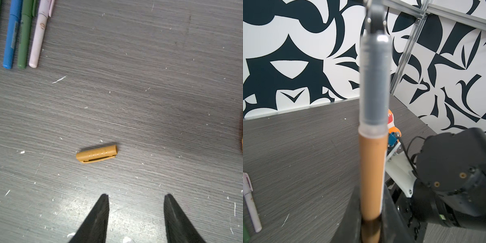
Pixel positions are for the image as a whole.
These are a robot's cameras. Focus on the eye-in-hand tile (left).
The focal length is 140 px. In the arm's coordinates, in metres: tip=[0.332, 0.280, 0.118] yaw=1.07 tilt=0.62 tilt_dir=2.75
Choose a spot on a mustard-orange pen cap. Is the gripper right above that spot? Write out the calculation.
Mustard-orange pen cap: pixel (96, 154)
Spot straight below the gripper: (141, 171)
Gap right in the picture: about -0.063 m
Gap up in the picture: about 0.025 m
Picture right, in the arm's axes = (cos(yaw), sin(yaw)) = (cos(1.07), sin(1.07)) = (0.480, 0.877)
Picture up, in the arm's axes = (-sin(yaw), cos(yaw)) = (-0.877, 0.480)
Move = gap right * picture right + gap up * picture up = -0.063 * (0.480, 0.877) + 0.025 * (-0.877, 0.480) = (-0.052, -0.043) m
Target = tip + move = (0.332, 0.280) + (-0.052, -0.043) = (0.280, 0.237) m
Length of the move = sqrt((-0.052)^2 + (-0.043)^2) = 0.067 m
Lined up (within 0.02 m)? 0.067 >= 0.02, so no
